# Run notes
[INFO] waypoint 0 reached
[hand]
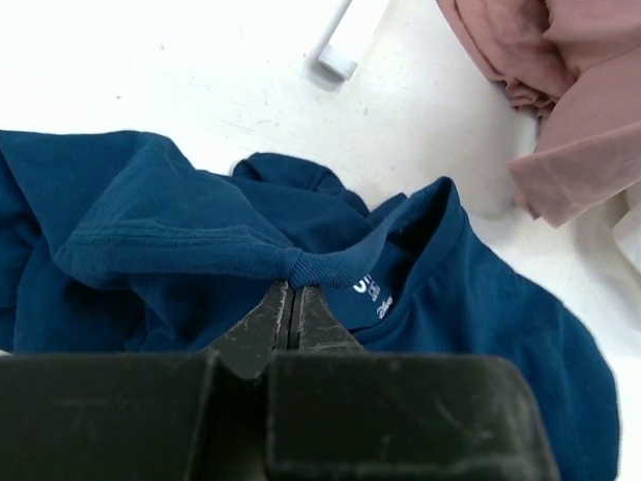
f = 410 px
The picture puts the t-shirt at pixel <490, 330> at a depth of 25.8 cm.
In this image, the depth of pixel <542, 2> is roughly 44.5 cm.
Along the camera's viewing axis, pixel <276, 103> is 31.9 cm out.
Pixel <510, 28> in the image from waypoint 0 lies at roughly 43.5 cm from the camera.
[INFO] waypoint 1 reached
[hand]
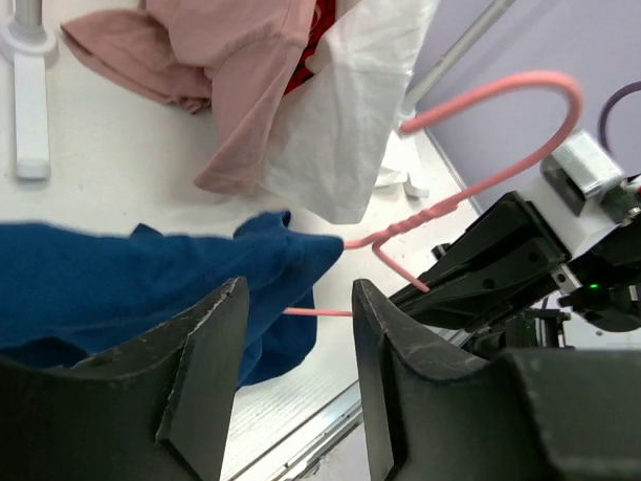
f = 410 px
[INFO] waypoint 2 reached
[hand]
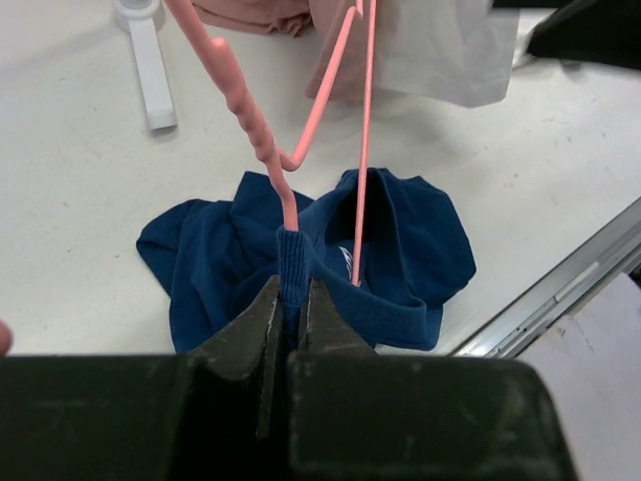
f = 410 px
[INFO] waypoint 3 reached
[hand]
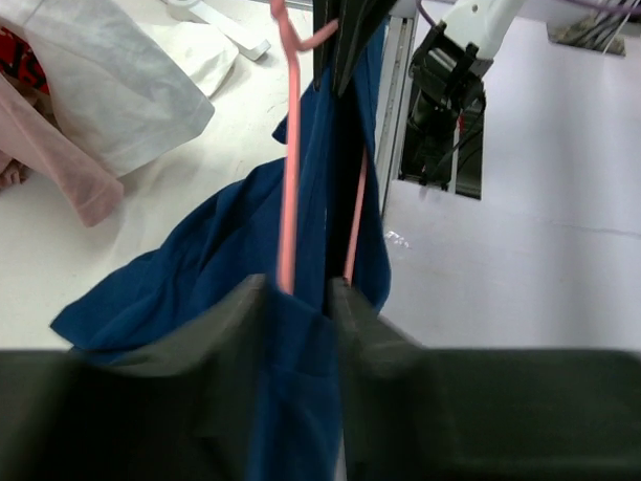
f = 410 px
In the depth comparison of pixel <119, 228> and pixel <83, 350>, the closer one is pixel <83, 350>.
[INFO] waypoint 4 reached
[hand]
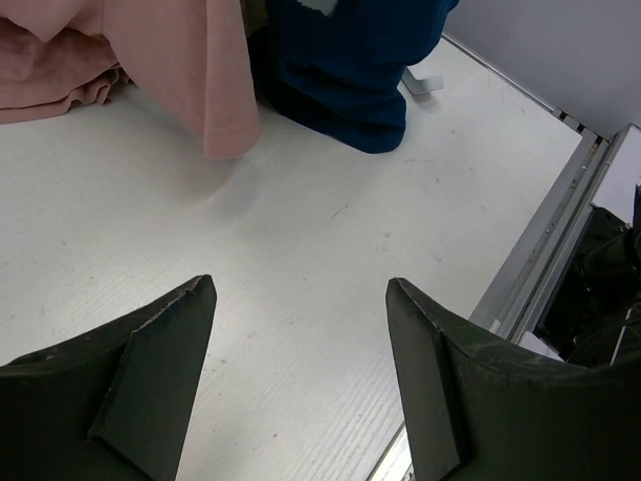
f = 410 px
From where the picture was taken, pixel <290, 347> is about 32.5 cm away.
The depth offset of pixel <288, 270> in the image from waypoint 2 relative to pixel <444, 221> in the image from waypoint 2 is -24.4 cm.
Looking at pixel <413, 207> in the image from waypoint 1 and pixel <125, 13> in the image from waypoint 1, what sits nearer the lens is pixel <125, 13> in the image from waypoint 1.
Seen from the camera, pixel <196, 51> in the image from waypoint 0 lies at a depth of 30.2 cm.
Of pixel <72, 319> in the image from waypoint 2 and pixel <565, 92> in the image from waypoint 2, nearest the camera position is pixel <72, 319> in the image from waypoint 2.
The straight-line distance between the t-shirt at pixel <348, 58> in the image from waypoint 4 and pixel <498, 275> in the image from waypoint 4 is 25.3 cm.
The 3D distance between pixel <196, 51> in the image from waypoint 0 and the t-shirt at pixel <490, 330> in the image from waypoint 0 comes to 28.2 cm.
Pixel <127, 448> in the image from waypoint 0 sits 3.0 cm from the camera.
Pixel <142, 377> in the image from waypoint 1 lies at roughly 6.4 cm from the camera.
